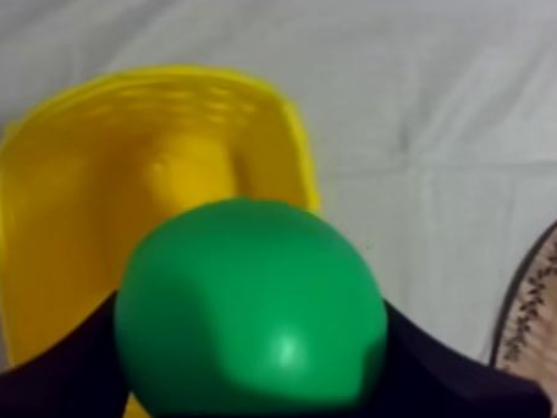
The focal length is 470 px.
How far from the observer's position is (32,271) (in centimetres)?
27.6

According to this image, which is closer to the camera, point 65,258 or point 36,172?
point 36,172

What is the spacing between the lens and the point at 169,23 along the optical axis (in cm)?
37.5

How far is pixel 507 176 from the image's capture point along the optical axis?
1.241 ft

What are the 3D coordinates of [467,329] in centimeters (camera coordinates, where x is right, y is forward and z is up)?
(16.0, 36.5, -10.0)

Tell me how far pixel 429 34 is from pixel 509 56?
3.31 inches

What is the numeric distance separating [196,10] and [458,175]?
0.263m

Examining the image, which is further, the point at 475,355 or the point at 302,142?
the point at 475,355

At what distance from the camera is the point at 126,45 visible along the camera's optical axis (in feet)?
1.216

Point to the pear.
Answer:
(251, 306)

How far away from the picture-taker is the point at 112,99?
11.08 inches

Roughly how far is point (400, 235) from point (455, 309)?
0.261 ft

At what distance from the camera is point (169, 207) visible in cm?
36.1

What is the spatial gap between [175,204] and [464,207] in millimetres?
237

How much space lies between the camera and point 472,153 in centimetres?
37.8

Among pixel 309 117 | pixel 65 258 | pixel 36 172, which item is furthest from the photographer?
pixel 309 117

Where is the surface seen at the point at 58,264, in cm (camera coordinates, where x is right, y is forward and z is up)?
(-15.6, 30.8, -4.0)

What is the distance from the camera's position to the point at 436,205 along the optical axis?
1.223 ft
